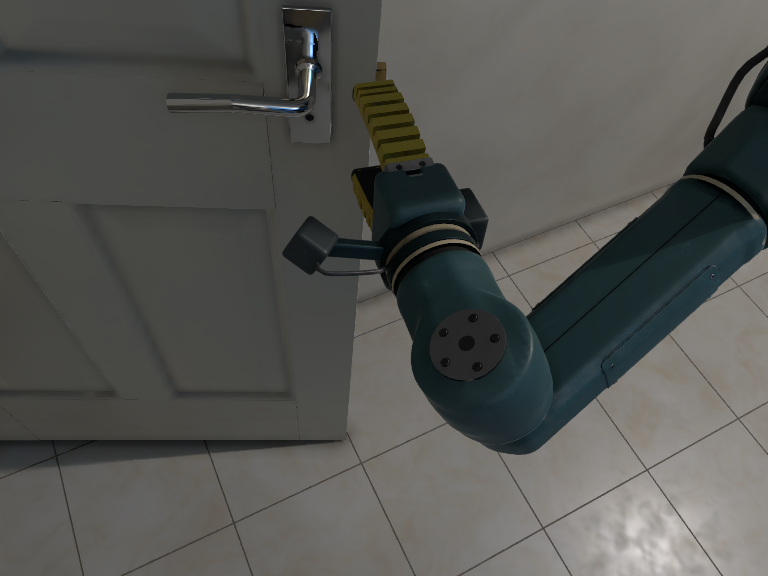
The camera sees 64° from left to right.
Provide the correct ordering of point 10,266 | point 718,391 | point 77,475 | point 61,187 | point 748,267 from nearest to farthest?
point 61,187
point 10,266
point 77,475
point 718,391
point 748,267

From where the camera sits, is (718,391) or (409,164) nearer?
(409,164)

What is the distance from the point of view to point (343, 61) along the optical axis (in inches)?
21.76

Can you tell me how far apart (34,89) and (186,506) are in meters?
0.991

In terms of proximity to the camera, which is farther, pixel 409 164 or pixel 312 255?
pixel 409 164

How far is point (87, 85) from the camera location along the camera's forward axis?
567 millimetres

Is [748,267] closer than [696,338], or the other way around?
[696,338]

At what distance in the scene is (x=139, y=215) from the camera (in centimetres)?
73.7

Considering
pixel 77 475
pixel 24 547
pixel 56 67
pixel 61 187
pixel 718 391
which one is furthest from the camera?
pixel 718 391

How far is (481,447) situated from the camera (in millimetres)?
1432

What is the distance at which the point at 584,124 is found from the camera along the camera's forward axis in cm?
143.7

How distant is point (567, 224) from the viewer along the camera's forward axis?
72.01 inches

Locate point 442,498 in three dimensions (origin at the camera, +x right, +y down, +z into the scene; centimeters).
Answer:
(13.0, 46.8, 136.0)

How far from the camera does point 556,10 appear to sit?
1091 millimetres

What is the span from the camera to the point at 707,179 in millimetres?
392

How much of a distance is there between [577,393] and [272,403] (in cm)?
92.0

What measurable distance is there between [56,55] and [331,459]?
104.5cm

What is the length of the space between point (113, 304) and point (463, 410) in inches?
28.22

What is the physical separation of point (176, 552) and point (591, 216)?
143.3 cm

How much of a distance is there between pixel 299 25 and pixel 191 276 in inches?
16.92

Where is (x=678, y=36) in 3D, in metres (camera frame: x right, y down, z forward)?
(0.640, -0.547, 1.329)

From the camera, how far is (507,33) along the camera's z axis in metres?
1.080

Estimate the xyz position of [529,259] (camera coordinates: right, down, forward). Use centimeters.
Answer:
(41.6, -8.1, 174.6)
